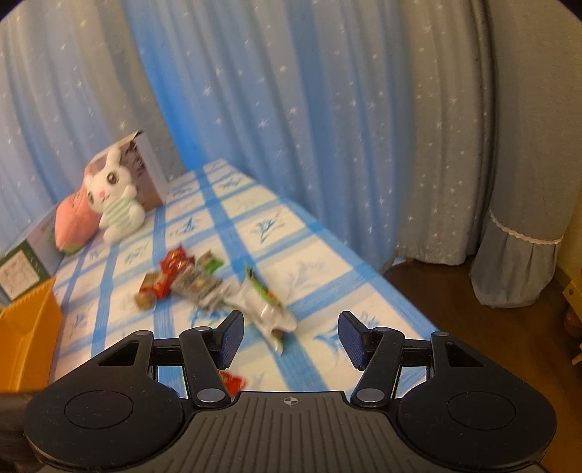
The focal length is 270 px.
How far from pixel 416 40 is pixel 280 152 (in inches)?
25.14

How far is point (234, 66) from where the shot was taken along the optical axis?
617 mm

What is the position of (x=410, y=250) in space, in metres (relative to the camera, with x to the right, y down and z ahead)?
(0.575, -0.007, 1.211)

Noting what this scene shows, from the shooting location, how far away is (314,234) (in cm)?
36.0

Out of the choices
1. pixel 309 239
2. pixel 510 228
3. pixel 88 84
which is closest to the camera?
pixel 309 239

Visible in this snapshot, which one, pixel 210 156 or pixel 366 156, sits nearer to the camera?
pixel 210 156

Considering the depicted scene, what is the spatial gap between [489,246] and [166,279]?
1.15 m

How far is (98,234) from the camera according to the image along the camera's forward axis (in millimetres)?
592

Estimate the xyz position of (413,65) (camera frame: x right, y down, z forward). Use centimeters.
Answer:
(42.5, -64.3, 70.3)

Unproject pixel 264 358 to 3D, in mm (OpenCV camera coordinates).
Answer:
(-24, 97, 234)

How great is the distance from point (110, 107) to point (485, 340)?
153.7 cm

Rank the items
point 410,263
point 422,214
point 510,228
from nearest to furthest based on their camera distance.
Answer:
point 510,228 < point 422,214 < point 410,263

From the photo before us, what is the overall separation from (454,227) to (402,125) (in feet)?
1.73

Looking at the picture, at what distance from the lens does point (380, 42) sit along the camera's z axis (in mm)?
625

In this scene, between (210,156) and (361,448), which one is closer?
(361,448)

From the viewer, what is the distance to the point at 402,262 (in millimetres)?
1292

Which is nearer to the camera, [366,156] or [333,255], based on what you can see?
[333,255]

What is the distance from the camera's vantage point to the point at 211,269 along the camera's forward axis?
1.153ft

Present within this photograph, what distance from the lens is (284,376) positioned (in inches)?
8.46

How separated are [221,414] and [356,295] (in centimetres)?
22.7

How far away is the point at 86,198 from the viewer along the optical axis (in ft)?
1.71

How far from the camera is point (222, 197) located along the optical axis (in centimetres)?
52.5

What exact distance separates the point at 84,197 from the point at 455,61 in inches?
47.61
